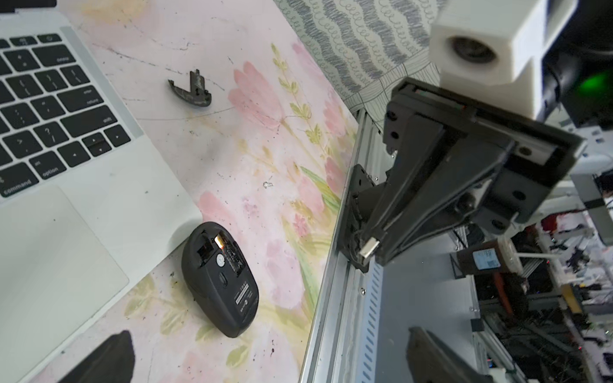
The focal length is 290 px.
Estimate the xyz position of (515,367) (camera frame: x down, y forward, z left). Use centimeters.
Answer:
(42.6, 84.4, -53.3)

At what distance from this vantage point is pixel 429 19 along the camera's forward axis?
1.972 ft

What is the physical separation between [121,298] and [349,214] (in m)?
0.355

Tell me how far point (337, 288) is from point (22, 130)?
37.5 centimetres

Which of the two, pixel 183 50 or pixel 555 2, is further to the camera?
pixel 183 50

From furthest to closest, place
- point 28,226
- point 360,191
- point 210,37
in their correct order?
point 360,191, point 210,37, point 28,226

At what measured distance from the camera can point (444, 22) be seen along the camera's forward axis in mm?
124

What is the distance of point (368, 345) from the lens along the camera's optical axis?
42.5 cm

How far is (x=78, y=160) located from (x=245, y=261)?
0.159 meters

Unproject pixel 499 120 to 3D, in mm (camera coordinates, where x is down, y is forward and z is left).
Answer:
(-38, 179, -107)

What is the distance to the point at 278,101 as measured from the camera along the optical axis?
458 millimetres

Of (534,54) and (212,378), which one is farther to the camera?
(212,378)

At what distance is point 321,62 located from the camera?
698 millimetres

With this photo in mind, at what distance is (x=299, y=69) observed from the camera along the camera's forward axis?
54.8 centimetres

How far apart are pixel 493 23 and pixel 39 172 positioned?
26.3 centimetres

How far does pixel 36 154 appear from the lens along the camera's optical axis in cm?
18.1

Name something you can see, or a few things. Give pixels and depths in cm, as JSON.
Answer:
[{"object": "wireless mouse receiver", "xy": [369, 246], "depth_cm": 17.4}, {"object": "black mouse", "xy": [220, 287], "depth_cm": 23.7}]

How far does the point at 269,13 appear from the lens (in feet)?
1.749
